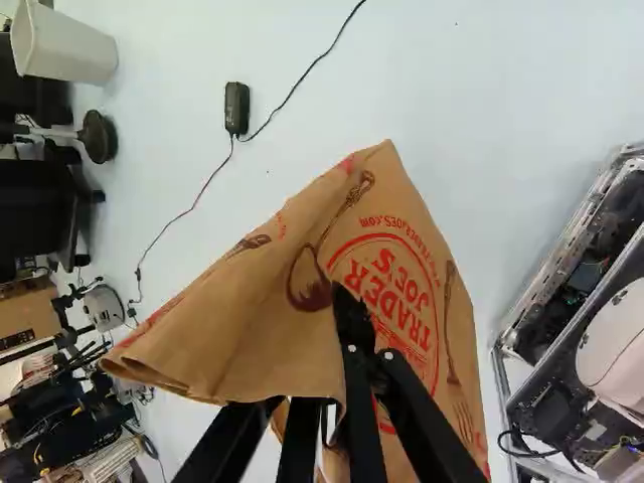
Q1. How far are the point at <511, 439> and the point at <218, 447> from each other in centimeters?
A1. 50.9 centimeters

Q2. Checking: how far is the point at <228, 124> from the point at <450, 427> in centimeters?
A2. 112.8 centimeters

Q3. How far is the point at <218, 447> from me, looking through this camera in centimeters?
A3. 8.4 centimeters

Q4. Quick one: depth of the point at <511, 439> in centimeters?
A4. 38.3 centimeters

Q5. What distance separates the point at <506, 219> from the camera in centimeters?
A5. 63.1 centimeters

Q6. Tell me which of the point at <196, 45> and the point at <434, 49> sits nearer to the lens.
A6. the point at <434, 49>

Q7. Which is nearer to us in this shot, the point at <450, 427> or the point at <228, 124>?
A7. the point at <450, 427>

